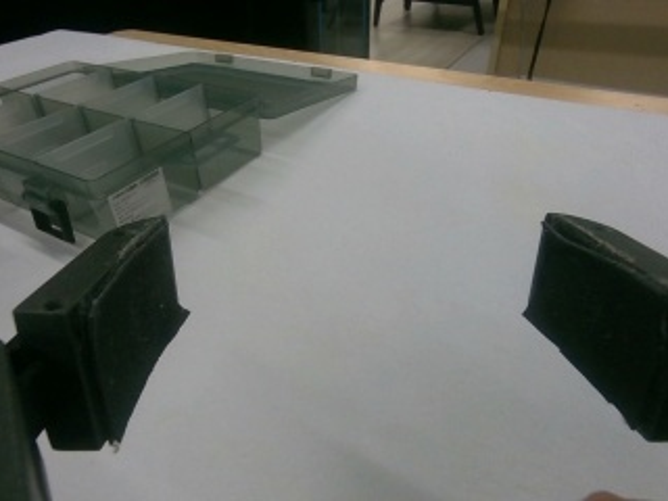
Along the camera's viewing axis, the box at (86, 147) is 25 cm out.
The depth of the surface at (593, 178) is 28 cm.
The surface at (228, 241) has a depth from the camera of 24 cm.
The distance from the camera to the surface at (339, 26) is 186 cm.
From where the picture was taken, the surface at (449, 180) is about 28 cm away.
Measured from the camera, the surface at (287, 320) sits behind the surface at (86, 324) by 13 cm.
